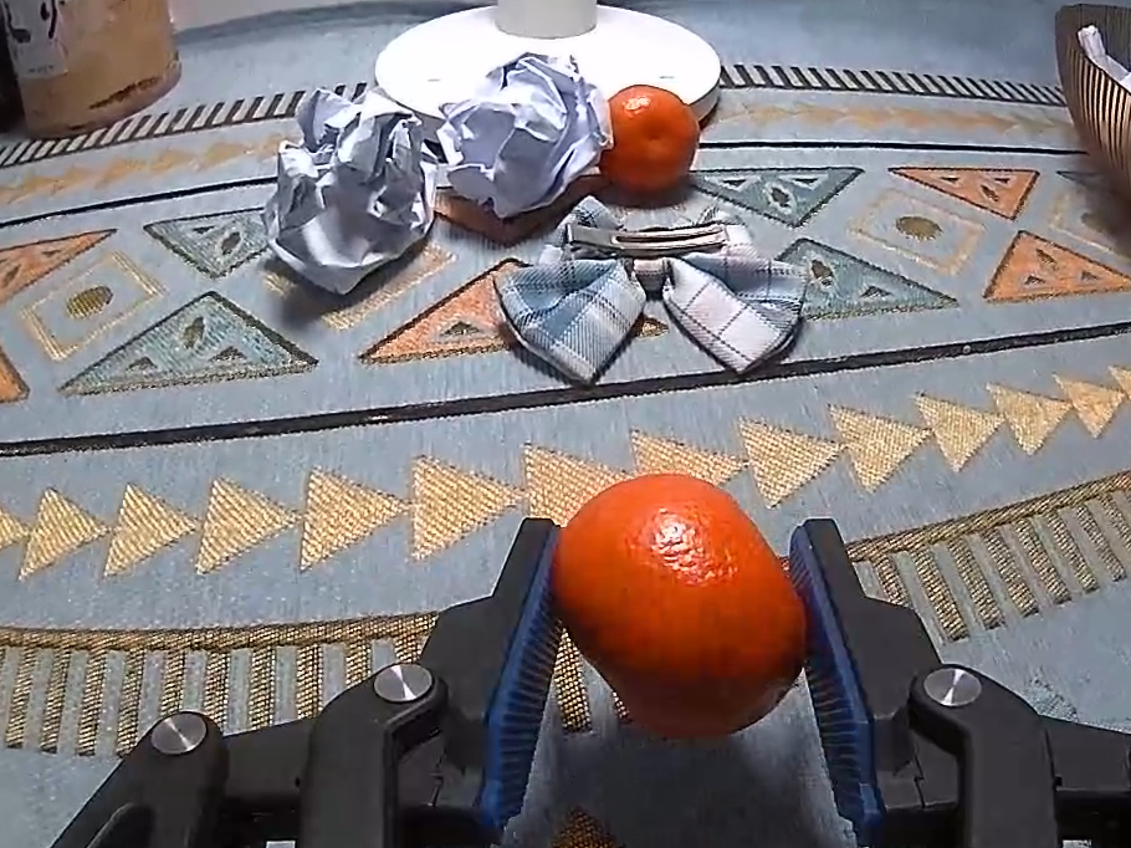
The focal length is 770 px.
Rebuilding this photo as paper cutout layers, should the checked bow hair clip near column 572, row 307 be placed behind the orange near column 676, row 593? yes
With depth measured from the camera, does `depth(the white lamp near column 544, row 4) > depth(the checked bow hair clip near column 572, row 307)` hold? yes
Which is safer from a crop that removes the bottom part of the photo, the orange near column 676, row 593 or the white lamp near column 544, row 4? the white lamp
